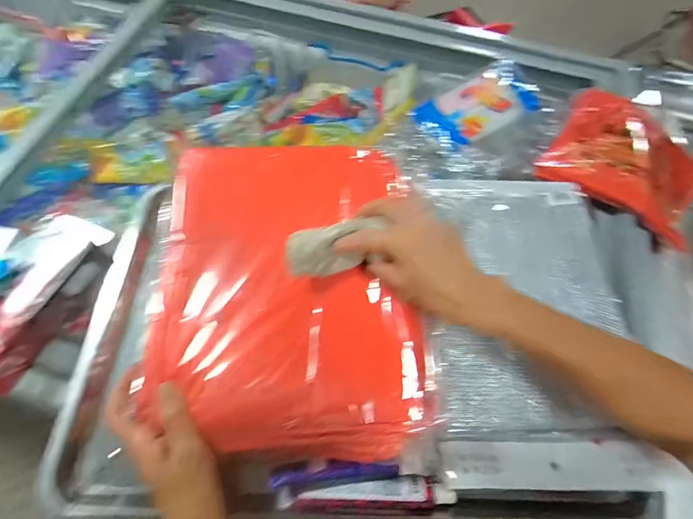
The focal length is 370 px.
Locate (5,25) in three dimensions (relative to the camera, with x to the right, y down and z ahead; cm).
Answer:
(-66.6, -45.6, 71.4)

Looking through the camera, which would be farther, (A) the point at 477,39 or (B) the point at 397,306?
(A) the point at 477,39

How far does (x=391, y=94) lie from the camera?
2.379 ft

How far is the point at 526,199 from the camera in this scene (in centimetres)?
48.6

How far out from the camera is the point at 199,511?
0.956 ft

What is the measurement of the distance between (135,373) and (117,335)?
10.3 centimetres

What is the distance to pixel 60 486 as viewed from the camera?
1.110ft

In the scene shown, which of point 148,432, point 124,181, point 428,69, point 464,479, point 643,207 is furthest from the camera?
point 428,69

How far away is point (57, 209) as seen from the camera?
0.55m

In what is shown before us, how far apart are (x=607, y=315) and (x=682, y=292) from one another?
190 millimetres

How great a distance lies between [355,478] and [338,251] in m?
0.21

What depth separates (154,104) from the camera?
66.5 centimetres

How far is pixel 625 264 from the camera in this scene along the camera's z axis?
1.548 feet

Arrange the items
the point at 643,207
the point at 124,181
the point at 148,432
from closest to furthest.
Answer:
the point at 148,432, the point at 643,207, the point at 124,181

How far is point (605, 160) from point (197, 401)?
1.966 ft

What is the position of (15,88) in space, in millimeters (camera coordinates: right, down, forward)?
(-601, -311, 664)

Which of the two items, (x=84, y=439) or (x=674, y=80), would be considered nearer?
(x=84, y=439)

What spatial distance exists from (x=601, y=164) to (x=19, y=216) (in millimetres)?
838

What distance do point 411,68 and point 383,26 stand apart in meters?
0.17

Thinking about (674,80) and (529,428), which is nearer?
(529,428)

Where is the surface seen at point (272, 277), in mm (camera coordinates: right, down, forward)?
(-76, 18, 375)

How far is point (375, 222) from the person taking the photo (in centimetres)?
34.9

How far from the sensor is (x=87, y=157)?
0.60m
